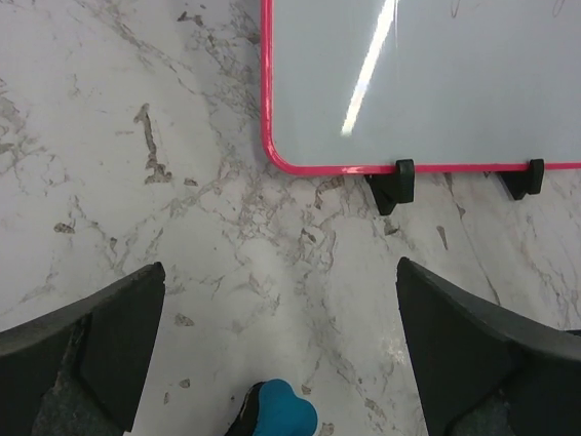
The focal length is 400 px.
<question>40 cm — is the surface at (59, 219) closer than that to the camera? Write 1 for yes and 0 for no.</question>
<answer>1</answer>
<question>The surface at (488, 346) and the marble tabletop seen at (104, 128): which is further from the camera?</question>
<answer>the marble tabletop seen at (104, 128)</answer>
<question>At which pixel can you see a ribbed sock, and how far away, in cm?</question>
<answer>no ribbed sock in view</answer>
